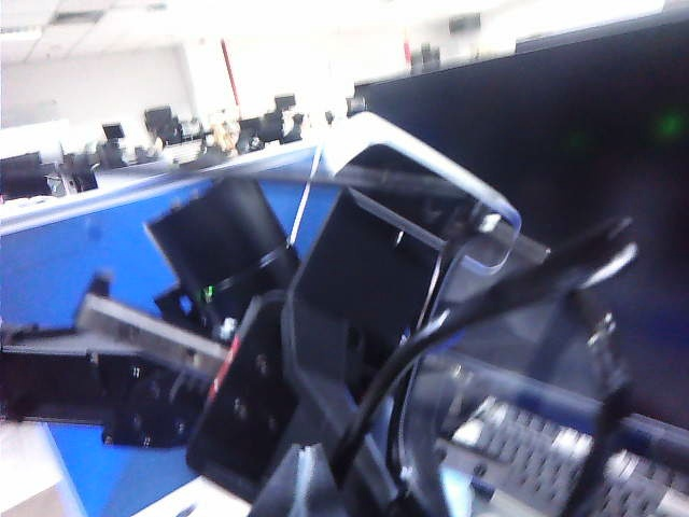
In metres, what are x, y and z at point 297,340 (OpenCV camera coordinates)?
(-0.017, 0.026, 0.153)

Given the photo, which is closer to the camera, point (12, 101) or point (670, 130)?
point (670, 130)

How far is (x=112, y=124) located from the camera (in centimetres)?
559.1

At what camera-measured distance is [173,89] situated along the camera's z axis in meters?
5.90

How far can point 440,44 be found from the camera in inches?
243.28

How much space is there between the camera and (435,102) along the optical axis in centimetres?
49.4

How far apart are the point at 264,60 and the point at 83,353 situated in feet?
21.00

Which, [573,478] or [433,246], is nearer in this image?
[433,246]

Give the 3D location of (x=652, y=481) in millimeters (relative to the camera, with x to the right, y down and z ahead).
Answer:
(342, 255, 554)

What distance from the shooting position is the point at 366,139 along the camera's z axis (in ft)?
0.54

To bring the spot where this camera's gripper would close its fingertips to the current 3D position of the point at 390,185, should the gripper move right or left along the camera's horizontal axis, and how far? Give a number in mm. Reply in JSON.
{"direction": "right", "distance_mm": 23}

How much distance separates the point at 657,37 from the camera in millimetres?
341

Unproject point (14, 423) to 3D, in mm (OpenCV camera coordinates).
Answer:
(-193, 96, 280)

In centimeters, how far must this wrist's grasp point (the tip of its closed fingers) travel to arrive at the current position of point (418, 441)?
5.5

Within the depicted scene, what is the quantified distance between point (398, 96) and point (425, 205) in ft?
1.25

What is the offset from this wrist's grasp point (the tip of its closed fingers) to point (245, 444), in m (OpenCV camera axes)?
(-0.025, 0.024, 0.064)

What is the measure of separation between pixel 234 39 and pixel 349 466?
6.52 metres

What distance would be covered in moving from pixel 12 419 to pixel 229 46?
6.33m

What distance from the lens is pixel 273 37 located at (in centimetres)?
605.6

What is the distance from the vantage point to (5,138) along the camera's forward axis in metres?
4.81

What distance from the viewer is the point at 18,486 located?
2.04 meters

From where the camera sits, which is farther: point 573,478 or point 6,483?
point 6,483

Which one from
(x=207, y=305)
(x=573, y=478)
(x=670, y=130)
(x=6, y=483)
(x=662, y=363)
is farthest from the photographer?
(x=6, y=483)

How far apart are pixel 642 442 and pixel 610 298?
0.831 ft

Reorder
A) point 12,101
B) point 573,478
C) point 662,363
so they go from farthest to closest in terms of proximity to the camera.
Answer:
point 12,101
point 573,478
point 662,363

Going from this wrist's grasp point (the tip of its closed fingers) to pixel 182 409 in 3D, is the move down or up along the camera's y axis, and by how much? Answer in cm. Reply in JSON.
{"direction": "down", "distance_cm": 4.0}

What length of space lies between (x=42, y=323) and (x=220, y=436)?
57.4 cm
